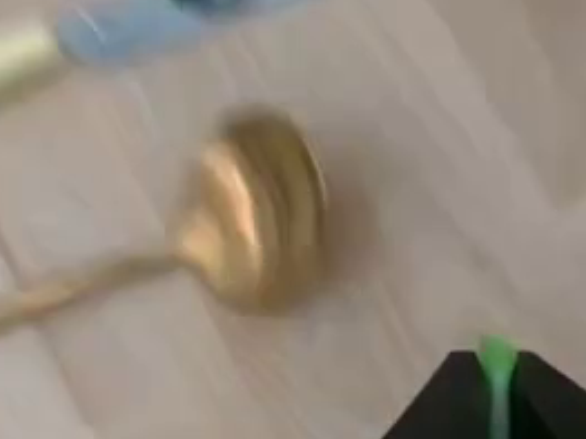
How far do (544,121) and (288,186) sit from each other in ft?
0.214

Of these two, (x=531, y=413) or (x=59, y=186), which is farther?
(x=59, y=186)

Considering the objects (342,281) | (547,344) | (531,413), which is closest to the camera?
(531,413)

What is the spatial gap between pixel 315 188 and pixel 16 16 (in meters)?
0.123

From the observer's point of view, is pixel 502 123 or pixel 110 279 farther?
pixel 110 279

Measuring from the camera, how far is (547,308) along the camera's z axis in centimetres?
16.8

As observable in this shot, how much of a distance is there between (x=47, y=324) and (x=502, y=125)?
141mm

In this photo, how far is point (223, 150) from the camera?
0.185 metres

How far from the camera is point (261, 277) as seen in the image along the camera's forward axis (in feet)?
0.576

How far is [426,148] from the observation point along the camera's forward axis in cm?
18.5

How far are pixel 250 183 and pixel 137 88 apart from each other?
2.44 inches

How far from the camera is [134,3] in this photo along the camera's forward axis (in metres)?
0.223

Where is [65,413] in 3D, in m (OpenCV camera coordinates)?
(-0.064, 0.056, 0.217)

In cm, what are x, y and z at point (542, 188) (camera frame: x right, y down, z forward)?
(6.2, -0.8, 17.2)

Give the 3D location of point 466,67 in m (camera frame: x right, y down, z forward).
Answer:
(0.045, -0.039, 0.183)

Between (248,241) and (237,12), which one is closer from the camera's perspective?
(248,241)

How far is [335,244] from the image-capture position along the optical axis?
19.1cm

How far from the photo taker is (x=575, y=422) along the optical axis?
0.075 metres

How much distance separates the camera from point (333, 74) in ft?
0.645

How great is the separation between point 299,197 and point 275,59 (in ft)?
0.168

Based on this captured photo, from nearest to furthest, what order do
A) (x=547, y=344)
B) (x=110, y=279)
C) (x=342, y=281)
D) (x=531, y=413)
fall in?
(x=531, y=413) < (x=547, y=344) < (x=342, y=281) < (x=110, y=279)

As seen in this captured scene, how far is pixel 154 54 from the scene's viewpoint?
0.218 m

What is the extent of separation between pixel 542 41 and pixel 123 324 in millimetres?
137
